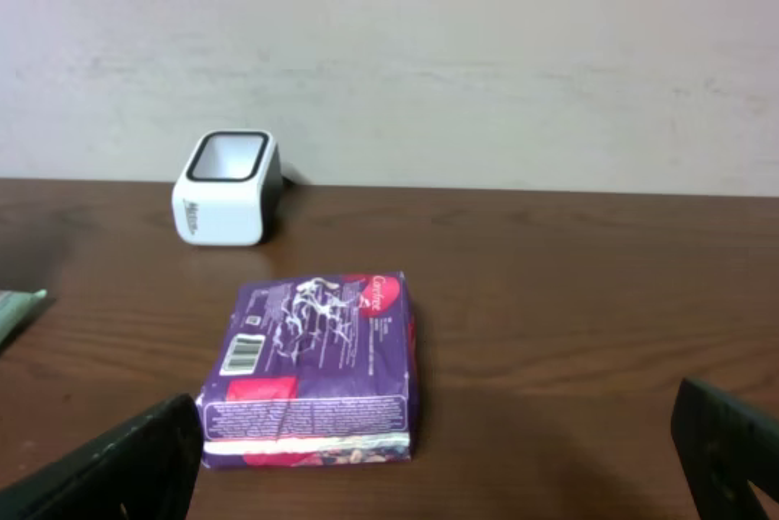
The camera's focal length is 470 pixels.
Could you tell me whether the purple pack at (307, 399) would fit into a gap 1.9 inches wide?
no

